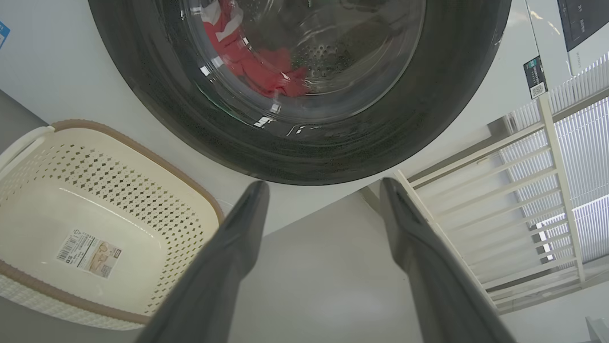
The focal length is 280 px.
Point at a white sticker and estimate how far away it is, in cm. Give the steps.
Position in the image: (88, 252)
Opposite edges: (82, 269), (95, 238)
Apparent size = √((95 − 82)² + (269 − 238)²) = 34 px
Physical size ≈ 5.0 cm
Depth = focal length × physical size ÷ apparent size = 280 × 5.0 ÷ 34 = 41.2 cm
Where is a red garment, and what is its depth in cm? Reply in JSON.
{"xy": [266, 68], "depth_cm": 45.7}
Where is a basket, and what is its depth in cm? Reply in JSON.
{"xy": [93, 221], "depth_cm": 45.7}
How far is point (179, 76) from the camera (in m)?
0.374
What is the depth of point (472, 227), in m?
2.090
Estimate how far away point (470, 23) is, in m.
0.327
